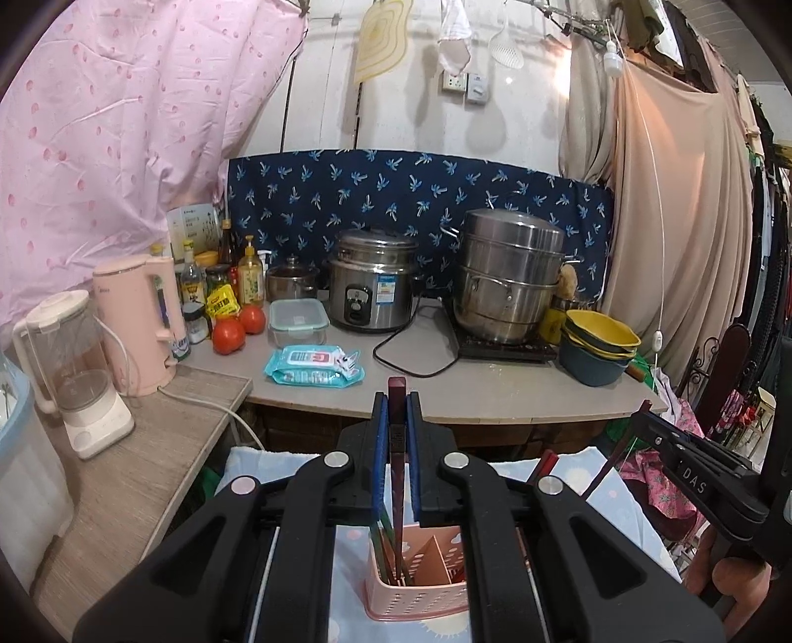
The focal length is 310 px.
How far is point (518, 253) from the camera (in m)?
0.656
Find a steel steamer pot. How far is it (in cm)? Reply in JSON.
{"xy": [513, 257], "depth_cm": 66.4}
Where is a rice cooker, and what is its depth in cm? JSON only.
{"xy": [372, 264], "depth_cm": 75.6}
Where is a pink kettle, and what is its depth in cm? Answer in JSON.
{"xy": [136, 271], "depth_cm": 36.6}
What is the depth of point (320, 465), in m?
0.076
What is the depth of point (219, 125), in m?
0.689
